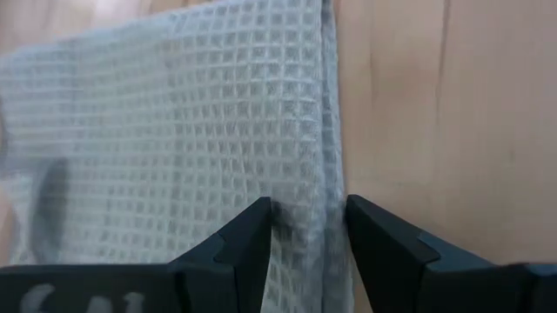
> Pixel (365, 44) — depth? [centimeters]
12.5 centimetres
> Any idea how far pixel (290, 241) is from pixel (247, 182)? [centimeters]
3.1 centimetres
> Find the depth of pixel (61, 210). [centimeters]
16.1 centimetres
> Guess how far pixel (247, 182) is from the lens. [centimeters]
12.2 centimetres
> Estimate the camera's range to pixel (204, 76). [centimeters]
13.4 centimetres
> Pixel (290, 241) or pixel (124, 179), farther from camera?
pixel (124, 179)
